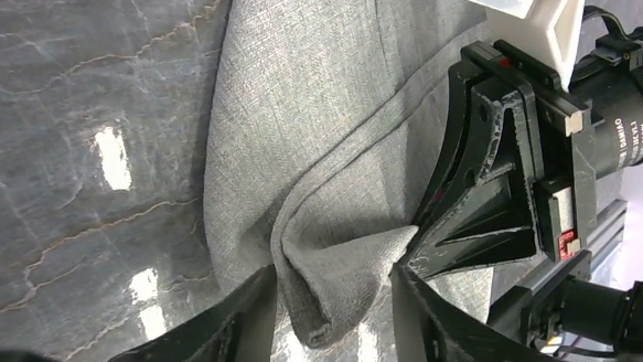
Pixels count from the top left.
Estimate how much forward motion is left before the fingertips come level with the grey napkin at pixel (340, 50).
A) 25.8 centimetres
B) 10.3 centimetres
C) 6.5 centimetres
D) 16.3 centimetres
=> B
How far should you strafe to line up with the grey napkin?
=> right by 0.3 centimetres
